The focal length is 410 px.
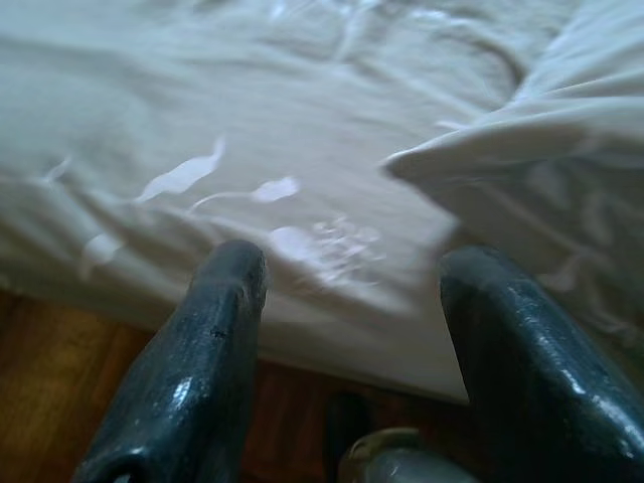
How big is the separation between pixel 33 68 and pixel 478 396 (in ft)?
1.17

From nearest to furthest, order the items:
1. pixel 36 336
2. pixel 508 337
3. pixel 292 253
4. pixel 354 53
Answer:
pixel 508 337
pixel 292 253
pixel 354 53
pixel 36 336

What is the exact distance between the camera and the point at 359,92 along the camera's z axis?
30.0 centimetres

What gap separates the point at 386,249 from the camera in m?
0.27

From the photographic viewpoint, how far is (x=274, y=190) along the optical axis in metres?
0.28

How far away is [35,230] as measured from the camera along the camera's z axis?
289mm

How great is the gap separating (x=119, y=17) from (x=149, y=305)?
0.22 m

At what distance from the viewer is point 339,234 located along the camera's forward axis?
0.885 ft

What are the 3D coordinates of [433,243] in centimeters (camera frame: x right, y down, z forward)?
(7.4, 0.3, 26.7)

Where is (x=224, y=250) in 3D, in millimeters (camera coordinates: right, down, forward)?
(-21, 3, 91)

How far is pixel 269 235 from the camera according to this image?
10.64 inches

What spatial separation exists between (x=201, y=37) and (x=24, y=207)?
0.580 feet

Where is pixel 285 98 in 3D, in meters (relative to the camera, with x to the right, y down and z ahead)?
(-0.025, -0.102, 0.296)

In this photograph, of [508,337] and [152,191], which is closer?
[508,337]

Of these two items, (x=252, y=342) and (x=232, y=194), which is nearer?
(x=252, y=342)

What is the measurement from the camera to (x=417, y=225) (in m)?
0.27

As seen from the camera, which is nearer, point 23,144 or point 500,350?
point 500,350

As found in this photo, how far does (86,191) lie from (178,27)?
0.14 meters

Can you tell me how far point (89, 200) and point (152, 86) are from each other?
3.69 inches

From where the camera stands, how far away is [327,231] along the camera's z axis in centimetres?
27.0

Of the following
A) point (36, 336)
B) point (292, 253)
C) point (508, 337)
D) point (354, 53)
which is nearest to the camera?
point (508, 337)

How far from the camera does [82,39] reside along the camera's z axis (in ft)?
1.00

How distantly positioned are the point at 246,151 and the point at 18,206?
0.16m
